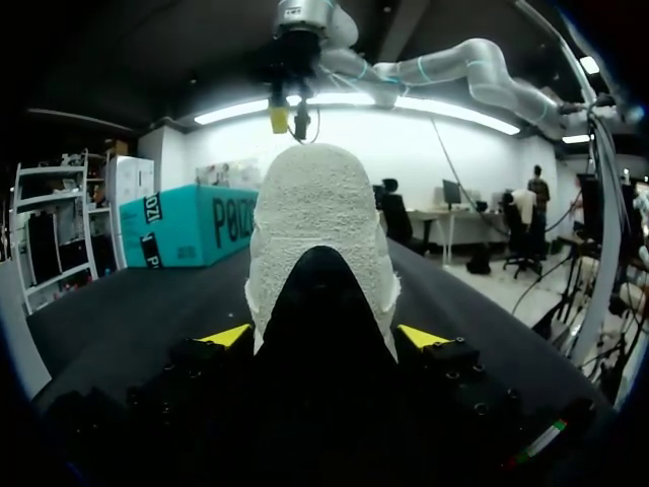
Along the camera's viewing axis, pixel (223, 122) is 10 feet out.
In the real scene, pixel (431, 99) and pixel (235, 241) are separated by 12 feet, point to point.
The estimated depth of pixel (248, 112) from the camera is 9 feet.
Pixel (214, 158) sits 10 feet from the camera.
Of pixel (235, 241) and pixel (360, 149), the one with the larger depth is pixel (360, 149).
